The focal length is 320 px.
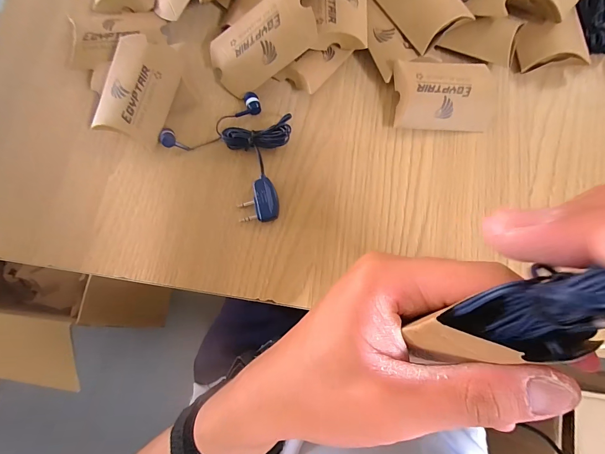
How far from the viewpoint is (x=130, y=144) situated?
27.3 centimetres

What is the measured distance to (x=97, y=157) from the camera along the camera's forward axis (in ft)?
0.90

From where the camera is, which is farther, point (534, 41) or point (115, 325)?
point (115, 325)

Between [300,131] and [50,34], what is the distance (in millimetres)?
249

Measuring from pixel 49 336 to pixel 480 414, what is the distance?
4.144 feet

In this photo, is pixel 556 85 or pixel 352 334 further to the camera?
pixel 556 85

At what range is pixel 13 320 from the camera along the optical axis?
889 millimetres

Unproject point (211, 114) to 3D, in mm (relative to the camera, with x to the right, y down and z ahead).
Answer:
(-81, -99, 281)

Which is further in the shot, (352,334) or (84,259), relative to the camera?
(84,259)

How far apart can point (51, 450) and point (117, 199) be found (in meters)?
1.43

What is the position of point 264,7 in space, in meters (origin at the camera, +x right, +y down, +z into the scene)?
(-0.032, -0.180, 0.262)

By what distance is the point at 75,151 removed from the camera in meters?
0.28

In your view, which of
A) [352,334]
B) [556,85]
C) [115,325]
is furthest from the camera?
[115,325]

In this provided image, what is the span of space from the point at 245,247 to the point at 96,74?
20.1cm

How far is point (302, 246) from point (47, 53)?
29.0 centimetres

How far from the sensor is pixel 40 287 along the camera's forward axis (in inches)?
28.92

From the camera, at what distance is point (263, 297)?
0.812 feet

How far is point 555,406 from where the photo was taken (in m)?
0.10

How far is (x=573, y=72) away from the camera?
28.5 cm

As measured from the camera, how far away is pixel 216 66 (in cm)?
28.2

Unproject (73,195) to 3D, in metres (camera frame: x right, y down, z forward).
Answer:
(-0.191, -0.026, 0.265)

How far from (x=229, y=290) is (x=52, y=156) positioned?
0.630 feet

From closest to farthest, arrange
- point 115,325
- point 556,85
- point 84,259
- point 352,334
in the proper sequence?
point 352,334, point 84,259, point 556,85, point 115,325
